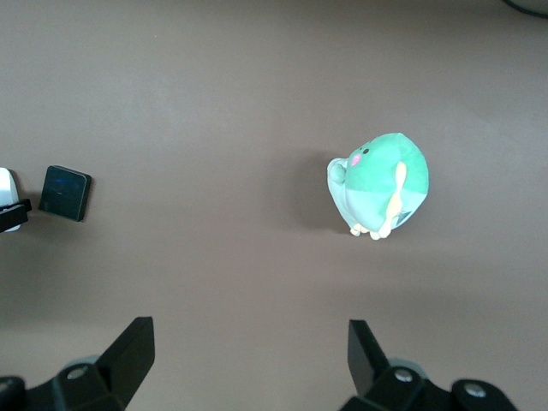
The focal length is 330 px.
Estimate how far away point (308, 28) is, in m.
0.548
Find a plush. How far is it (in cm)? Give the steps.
Location: (378, 186)
Edges: (362, 145), (401, 223)
Apparent size = √((401 - 362)² + (223 - 145)²) = 87 px
True size ≈ 11.0 cm
Distance = focal length × true size / apparent size = 330 × 11.0 / 87 = 41.7 cm
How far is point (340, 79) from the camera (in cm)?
55.5
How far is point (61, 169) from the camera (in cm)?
56.8
